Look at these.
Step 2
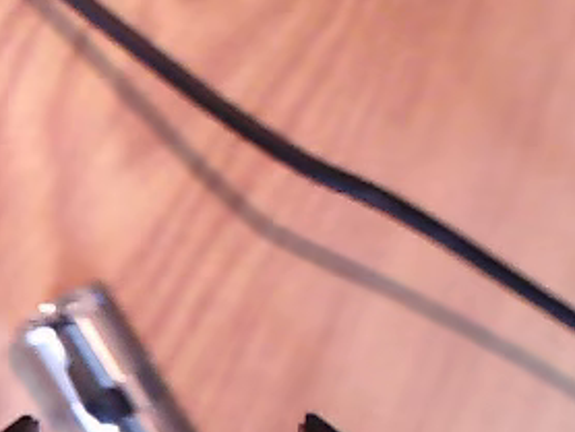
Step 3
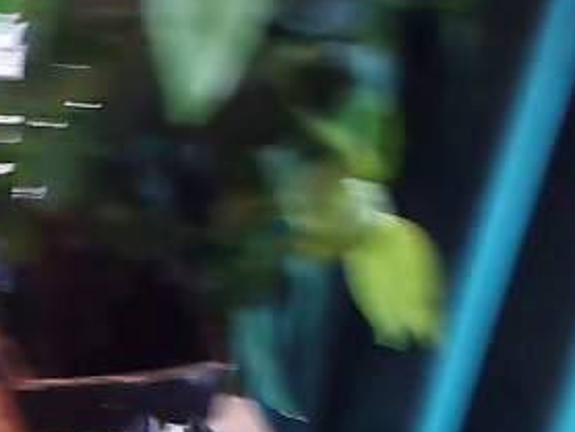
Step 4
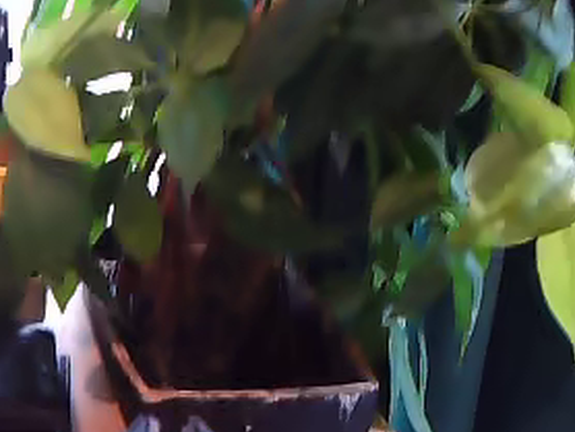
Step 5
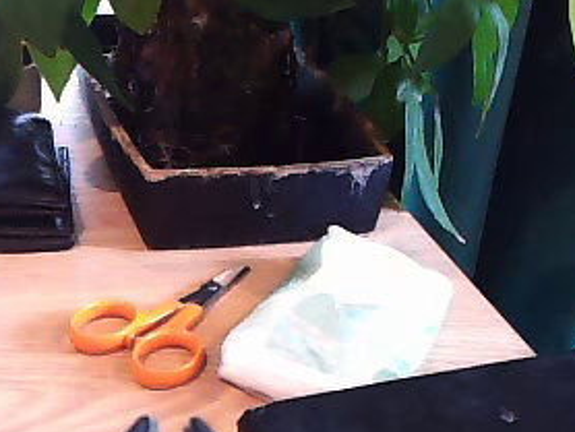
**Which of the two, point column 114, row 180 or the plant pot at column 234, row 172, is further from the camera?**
point column 114, row 180

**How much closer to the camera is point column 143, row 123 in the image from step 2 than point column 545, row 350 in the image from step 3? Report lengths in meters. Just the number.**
0.567

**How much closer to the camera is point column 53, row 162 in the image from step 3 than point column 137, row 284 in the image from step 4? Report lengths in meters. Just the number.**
0.074

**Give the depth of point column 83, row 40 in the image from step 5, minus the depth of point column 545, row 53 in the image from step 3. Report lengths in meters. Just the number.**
-0.192

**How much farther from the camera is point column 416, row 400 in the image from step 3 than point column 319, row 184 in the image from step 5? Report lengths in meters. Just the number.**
0.262

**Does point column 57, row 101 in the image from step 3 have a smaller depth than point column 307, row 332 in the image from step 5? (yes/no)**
no

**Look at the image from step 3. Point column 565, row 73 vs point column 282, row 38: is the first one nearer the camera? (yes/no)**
no

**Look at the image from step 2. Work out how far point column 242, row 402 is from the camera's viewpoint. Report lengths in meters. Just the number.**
0.171

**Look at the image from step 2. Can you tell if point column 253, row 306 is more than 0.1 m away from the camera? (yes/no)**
yes

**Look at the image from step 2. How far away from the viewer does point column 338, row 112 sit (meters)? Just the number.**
0.199

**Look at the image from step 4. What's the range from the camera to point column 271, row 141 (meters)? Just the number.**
0.424

